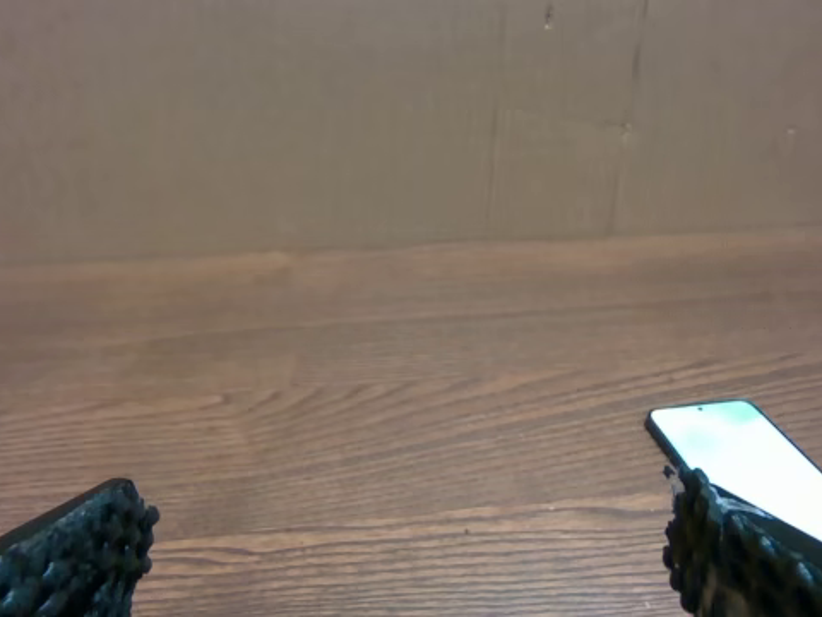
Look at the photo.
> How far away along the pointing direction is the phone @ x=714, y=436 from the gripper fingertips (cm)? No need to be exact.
20
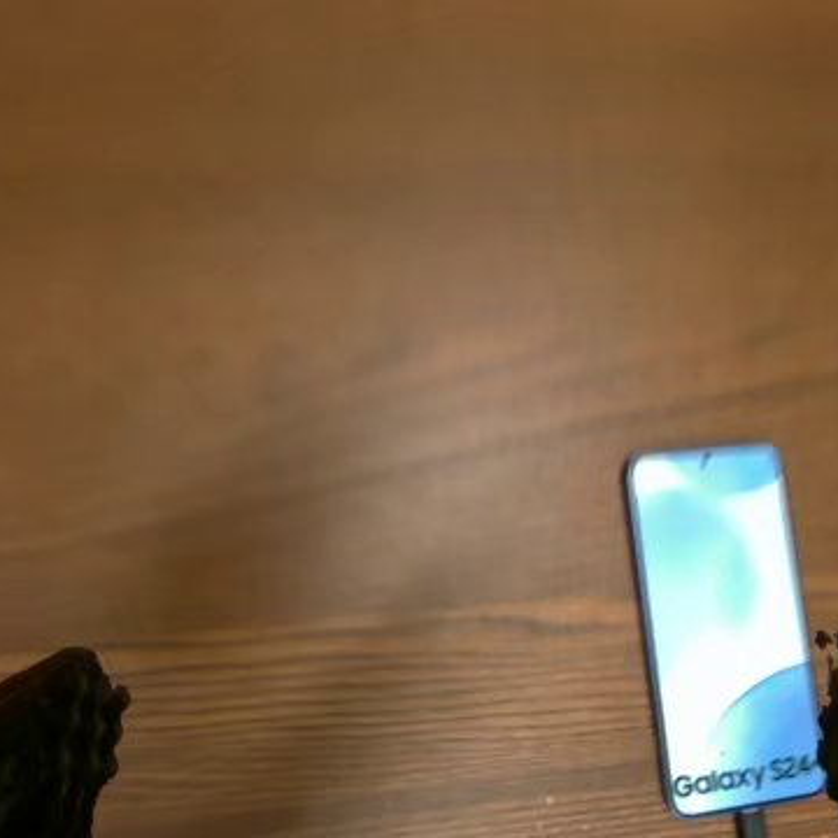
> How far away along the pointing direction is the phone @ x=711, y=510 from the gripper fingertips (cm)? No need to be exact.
22
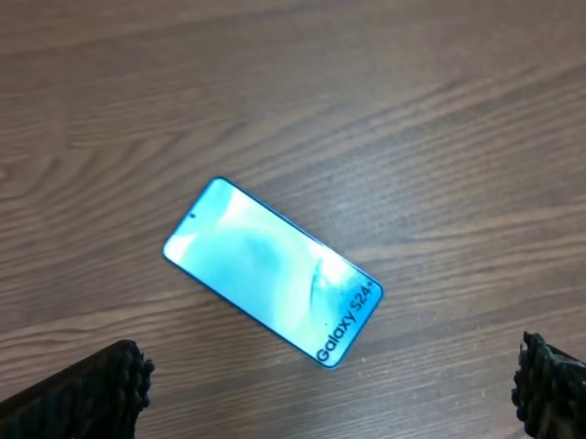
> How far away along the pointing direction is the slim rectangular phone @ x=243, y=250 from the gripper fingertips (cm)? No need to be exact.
19
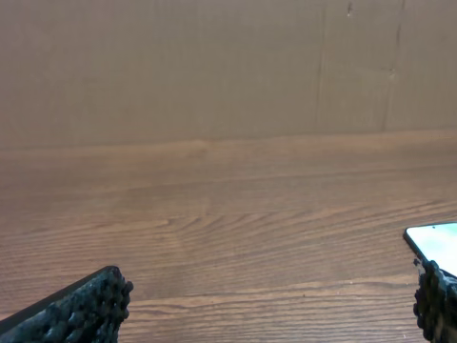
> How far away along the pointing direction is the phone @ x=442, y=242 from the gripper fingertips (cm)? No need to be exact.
20
